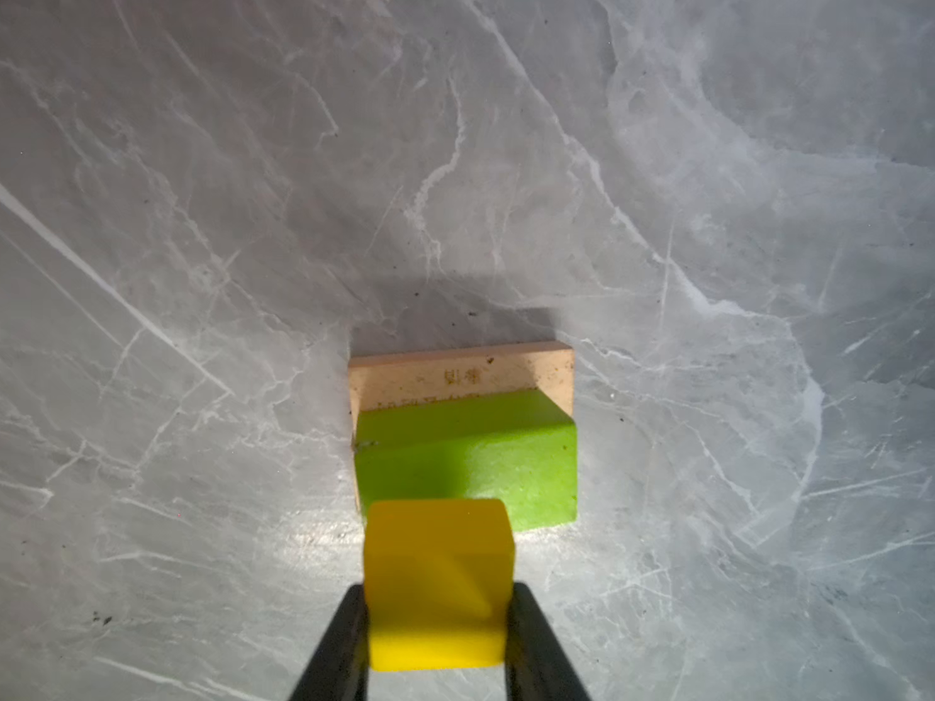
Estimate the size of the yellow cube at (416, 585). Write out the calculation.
Actual size ≈ 2.9 cm
Edges: (364, 585), (511, 585)
Size in the image = 511 - 364 = 147 px
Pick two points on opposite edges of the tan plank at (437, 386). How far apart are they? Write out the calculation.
Actual size ≈ 7.4 cm
Edges: (350, 392), (573, 377)
Size in the image = √((573 - 350)² + (392 - 377)²) = 224 px
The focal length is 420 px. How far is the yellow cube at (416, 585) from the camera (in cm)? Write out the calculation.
Depth = focal length × actual size / size in the image = 420 × 2.9 / 147 = 8.3 cm
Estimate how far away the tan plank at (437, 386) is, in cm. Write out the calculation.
Depth = focal length × actual size / size in the image = 420 × 7.4 / 224 = 13.9 cm
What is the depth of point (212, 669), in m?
0.170
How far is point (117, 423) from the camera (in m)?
0.141
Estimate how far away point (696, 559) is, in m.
0.189
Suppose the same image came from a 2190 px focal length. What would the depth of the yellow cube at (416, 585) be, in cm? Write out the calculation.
Depth = focal length × actual size / size in the image = 2190 × 2.9 / 147 = 43.2 cm
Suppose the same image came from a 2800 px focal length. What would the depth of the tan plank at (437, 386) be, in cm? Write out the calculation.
Depth = focal length × actual size / size in the image = 2800 × 7.4 / 224 = 92.5 cm
